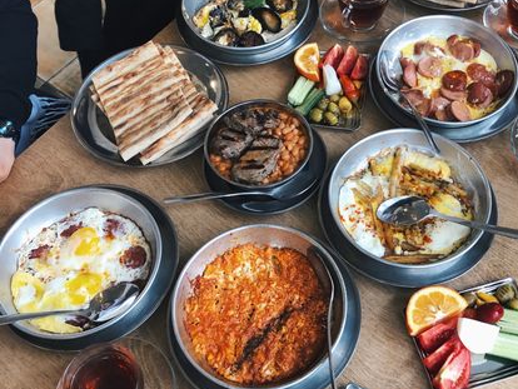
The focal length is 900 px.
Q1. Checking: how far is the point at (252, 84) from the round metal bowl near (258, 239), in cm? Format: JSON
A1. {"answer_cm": 24.8}

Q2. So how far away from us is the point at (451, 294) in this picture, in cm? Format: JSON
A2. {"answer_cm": 91.9}

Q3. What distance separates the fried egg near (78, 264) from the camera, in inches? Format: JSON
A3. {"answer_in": 38.0}

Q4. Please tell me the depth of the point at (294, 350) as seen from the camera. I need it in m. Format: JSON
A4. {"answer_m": 0.901}

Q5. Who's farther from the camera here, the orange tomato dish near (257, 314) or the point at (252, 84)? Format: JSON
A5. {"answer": "point at (252, 84)"}

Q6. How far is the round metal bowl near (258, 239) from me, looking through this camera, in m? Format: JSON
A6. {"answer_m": 0.964}

